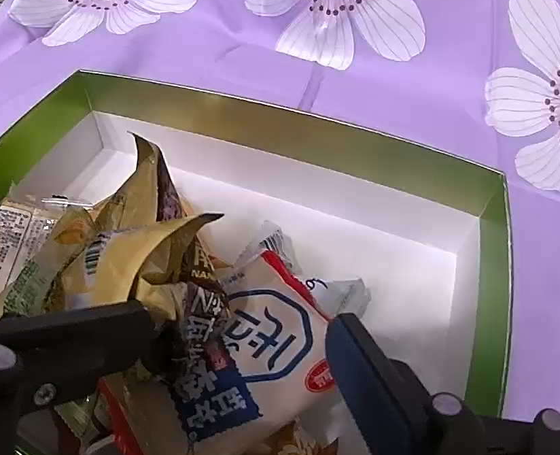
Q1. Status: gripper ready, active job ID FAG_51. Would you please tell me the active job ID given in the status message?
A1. The active job ID is FAG_51.

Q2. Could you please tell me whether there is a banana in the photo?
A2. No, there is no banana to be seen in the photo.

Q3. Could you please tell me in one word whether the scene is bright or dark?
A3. Bright

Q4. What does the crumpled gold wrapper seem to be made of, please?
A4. It seems to be made of thin, shiny plastic or foil.

Q5. Give me the range from the camera to pixel (387, 83).
A5. Approximately 38.8 cm.

